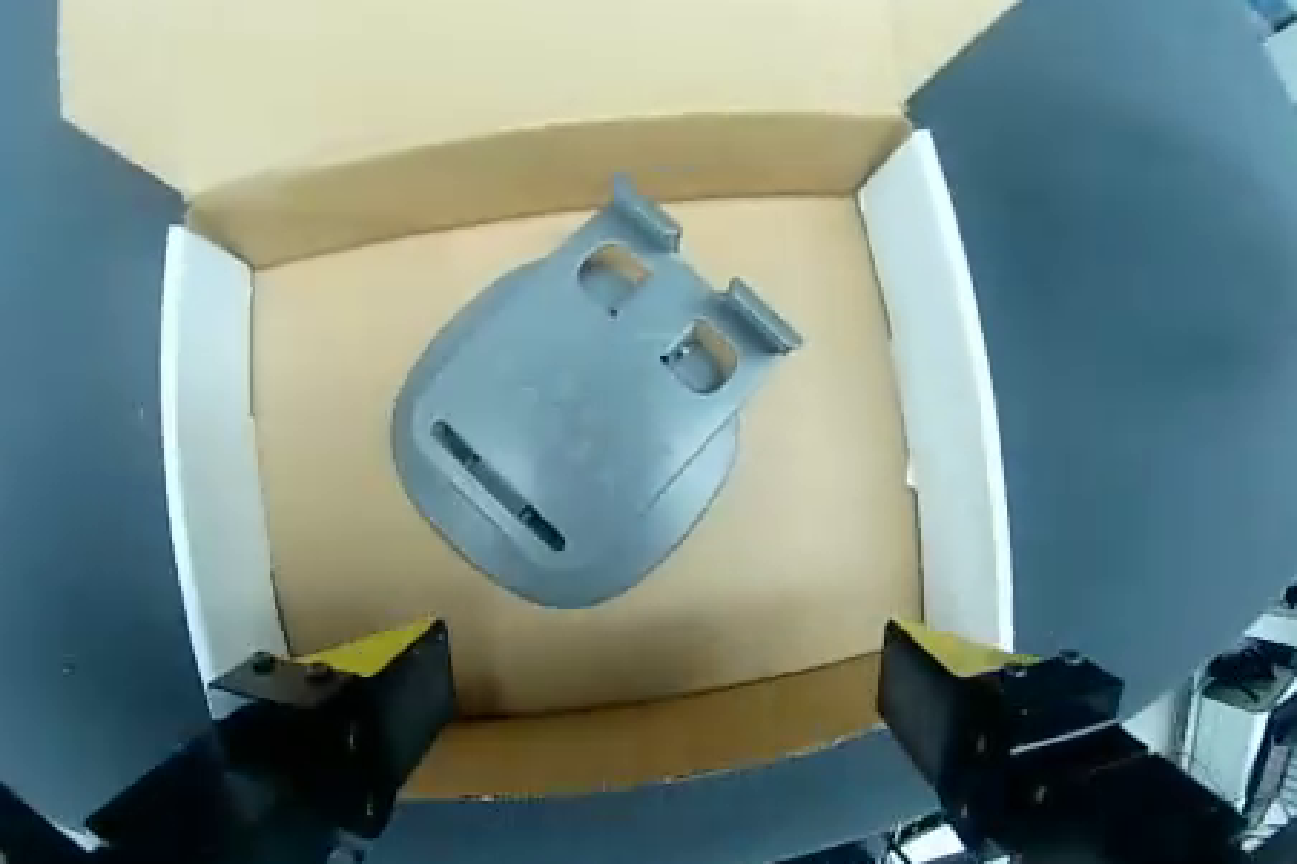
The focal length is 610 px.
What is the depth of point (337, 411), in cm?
15.5
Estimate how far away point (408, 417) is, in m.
0.15
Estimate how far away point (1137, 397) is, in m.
0.18
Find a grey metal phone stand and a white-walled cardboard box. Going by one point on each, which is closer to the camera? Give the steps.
Grey metal phone stand: pixel (572, 434), depth ≈ 15.2 cm
White-walled cardboard box: pixel (205, 469), depth ≈ 12.5 cm
Compare the depths: 12.5 < 15.2
Closer to the camera: white-walled cardboard box
